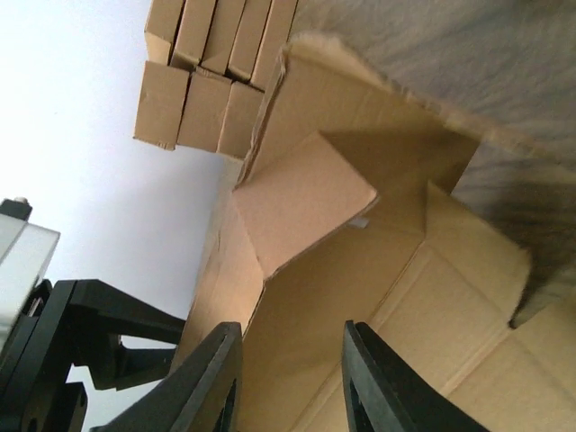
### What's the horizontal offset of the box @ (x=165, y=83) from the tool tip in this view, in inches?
6 in to the left.

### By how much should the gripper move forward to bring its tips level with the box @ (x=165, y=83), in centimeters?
37 cm.

